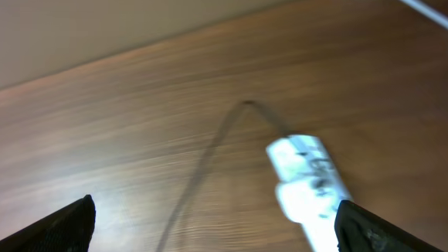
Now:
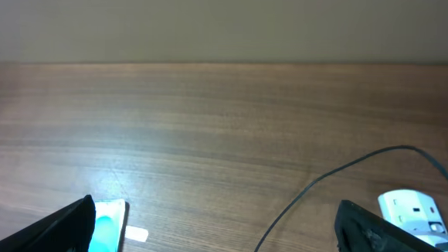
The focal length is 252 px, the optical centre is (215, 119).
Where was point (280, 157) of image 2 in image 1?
[171, 143]
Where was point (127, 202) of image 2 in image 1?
hidden
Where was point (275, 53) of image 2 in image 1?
[144, 34]
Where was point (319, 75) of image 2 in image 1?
[195, 43]
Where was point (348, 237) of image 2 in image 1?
on the gripper
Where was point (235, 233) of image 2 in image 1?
[143, 237]
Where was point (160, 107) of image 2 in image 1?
[42, 130]
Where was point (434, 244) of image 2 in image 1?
[311, 185]
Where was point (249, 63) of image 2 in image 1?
[124, 51]
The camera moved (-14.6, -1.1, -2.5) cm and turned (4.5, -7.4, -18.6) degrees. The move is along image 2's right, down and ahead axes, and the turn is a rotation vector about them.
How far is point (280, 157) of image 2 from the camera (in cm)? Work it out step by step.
In image 1: (171, 143)
Lens distortion: small
With the camera's turn undone = (171, 143) rotated by (-4.5, 7.4, 18.6) degrees = (195, 152)
Shift in x = 195 - 280 = -85 px
Pixels from centre = 195 - 215 = -20 px
Depth = (focal length * move right - pixels from centre * move ahead) / shift = (252 * (-14.6) - (-20) * (-2.5)) / (-85) = (-3679.2 - 50) / (-85) = -3729.2 / (-85) = 43.9 cm
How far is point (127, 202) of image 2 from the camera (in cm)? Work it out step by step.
In image 1: hidden, so can't triangulate
Depth by eye ≈ 45.4 cm
